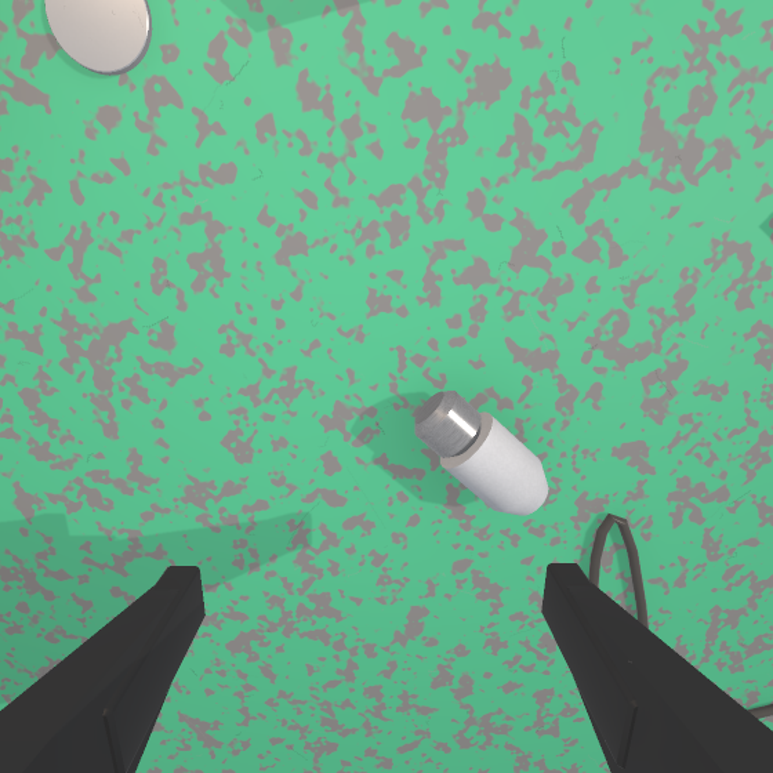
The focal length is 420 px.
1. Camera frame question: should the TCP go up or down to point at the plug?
up
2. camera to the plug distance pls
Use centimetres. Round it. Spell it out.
eleven centimetres
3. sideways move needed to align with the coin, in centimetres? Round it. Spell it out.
left by six centimetres
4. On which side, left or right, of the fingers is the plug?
right
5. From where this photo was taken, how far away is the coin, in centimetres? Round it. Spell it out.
nine centimetres
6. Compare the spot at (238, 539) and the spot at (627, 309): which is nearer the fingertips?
the spot at (238, 539)
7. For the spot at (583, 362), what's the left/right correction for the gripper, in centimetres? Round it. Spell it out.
right by six centimetres
